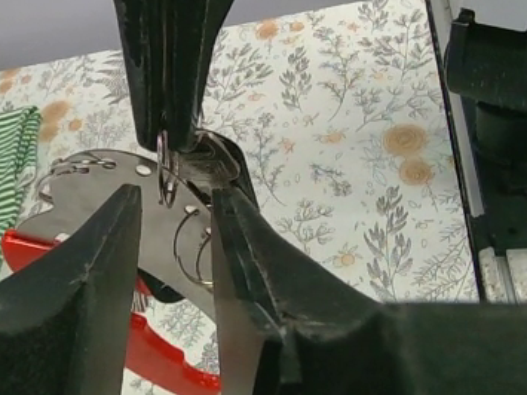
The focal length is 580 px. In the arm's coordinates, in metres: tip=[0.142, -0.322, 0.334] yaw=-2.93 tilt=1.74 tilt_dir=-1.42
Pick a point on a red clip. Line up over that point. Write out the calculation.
Red clip: at (25, 248)
Spot straight below the gripper: (171, 198)
Offset right in the picture ≈ -0.055 m
Offset up in the picture ≈ 0.011 m (measured parallel to the ground, though from here the point appears below the landing spot)
Picture right, in the arm's axes = (cos(yaw), sin(yaw)) = (cos(-2.93), sin(-2.93)) = (-0.978, -0.210)
Picture up, in the arm's axes = (-sin(yaw), cos(yaw)) = (0.210, -0.978)
Move = offset right * picture right + offset up * picture up = -0.055 * (-0.978, -0.210) + 0.011 * (0.210, -0.978) = (0.056, 0.001) m
Target = tip + move = (0.142, -0.322) + (0.056, 0.001) = (0.198, -0.321) m
Length of the move = sqrt(0.056^2 + 0.001^2) = 0.056 m
Lined up to begin with (within 0.02 m)? 0.056 >= 0.02, so no
